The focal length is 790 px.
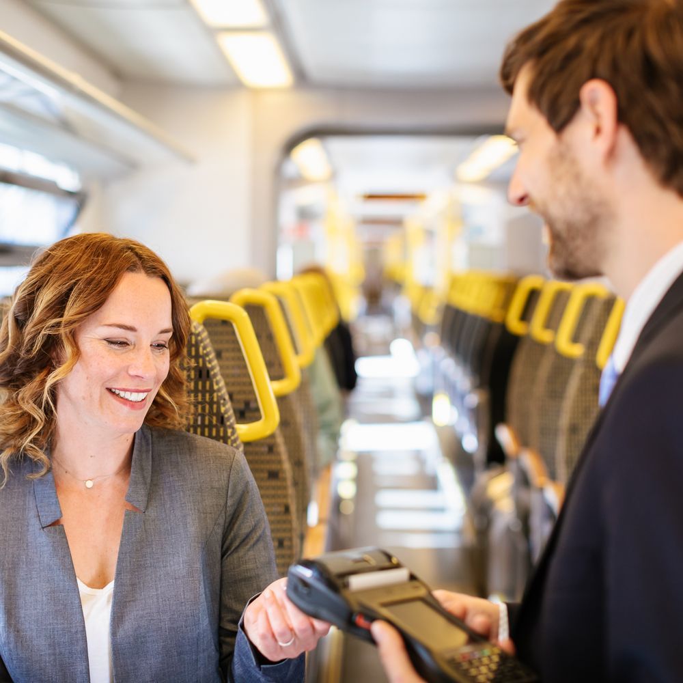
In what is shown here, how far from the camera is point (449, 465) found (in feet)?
20.1

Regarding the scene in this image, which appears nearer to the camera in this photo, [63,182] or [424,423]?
[63,182]

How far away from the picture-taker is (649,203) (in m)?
0.85

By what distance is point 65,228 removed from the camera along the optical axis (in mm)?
4574

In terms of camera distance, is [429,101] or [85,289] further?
[429,101]

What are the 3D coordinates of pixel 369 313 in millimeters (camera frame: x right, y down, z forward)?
(1005, -1005, 28016)

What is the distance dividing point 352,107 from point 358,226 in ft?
75.3

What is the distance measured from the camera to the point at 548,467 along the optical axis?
347 centimetres

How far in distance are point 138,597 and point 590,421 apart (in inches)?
86.6

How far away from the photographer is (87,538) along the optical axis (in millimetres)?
1286

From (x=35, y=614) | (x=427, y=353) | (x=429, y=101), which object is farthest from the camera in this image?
(x=427, y=353)

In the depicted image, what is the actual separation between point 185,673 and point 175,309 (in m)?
0.61

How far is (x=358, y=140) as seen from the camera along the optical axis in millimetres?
8594

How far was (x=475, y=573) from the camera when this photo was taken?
4109 mm

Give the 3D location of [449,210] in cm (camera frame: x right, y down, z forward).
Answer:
(175, -211, 1277)

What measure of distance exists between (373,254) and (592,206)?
120 feet

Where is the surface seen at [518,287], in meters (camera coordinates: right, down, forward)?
(1.05, -0.32, 4.68)

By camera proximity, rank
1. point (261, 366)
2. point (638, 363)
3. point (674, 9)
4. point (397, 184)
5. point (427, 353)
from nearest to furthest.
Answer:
1. point (638, 363)
2. point (674, 9)
3. point (261, 366)
4. point (427, 353)
5. point (397, 184)

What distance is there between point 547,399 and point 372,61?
9.07 ft

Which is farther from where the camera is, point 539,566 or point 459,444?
point 459,444

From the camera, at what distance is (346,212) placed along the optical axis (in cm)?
1909

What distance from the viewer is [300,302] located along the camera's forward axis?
3381mm

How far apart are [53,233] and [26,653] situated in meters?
3.41
